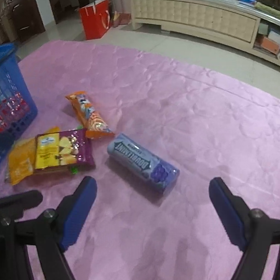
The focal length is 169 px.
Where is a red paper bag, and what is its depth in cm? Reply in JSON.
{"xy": [95, 19], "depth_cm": 122.9}
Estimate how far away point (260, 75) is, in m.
0.979
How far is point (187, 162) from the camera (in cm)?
18.7
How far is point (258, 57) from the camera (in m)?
1.121
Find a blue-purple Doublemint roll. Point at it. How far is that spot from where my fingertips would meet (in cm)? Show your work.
Where the fingertips would meet: pixel (154, 179), depth ≈ 12.9 cm
Blue-purple Doublemint roll: pixel (143, 163), depth ≈ 16.7 cm
Forward = object depth - fingertip depth = 16.7 - 12.9 = 3.8 cm
Right of the fingertips ≈ -1.1 cm
Down from the fingertips ≈ -0.5 cm
Straight-line distance = sqrt(forward^2 + right^2 + down^2) = sqrt(3.8^2 + (-1.1)^2 + (-0.5)^2) = 4.0 cm
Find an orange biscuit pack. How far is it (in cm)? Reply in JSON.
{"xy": [89, 115], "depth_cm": 20.5}
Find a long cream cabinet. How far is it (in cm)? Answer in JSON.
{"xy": [207, 17], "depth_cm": 106.3}
